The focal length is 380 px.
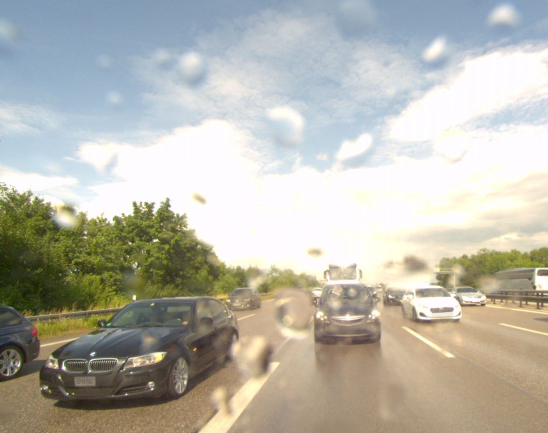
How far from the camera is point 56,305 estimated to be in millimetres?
18749

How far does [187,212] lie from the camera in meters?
34.8

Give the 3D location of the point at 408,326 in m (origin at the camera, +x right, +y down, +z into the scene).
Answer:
(5.21, 4.14, 13.35)

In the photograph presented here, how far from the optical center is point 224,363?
7592 mm

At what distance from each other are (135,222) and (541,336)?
2921 cm

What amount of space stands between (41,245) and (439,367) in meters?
20.0

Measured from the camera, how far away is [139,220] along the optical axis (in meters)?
33.3

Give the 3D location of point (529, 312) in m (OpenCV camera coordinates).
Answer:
(12.73, 4.63, 16.55)

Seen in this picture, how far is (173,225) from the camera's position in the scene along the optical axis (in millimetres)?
32431

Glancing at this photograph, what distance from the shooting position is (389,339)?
10.4 m

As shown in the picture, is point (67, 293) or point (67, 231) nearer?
point (67, 293)

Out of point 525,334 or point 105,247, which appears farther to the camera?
point 105,247

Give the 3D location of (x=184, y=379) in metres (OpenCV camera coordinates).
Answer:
(-1.29, 2.37, 5.39)

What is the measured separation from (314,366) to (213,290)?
35.0 metres

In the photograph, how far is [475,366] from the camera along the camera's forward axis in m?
6.50

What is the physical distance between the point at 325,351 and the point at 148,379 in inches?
206

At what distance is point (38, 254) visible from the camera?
65.2ft

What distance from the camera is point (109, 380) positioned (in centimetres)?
480

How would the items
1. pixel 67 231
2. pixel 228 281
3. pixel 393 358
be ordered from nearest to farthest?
pixel 393 358 → pixel 67 231 → pixel 228 281

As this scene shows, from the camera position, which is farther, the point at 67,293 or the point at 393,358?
the point at 67,293

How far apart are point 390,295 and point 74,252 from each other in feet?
69.9

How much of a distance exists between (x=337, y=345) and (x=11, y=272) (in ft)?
54.1

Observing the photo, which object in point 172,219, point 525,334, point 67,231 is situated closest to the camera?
point 525,334
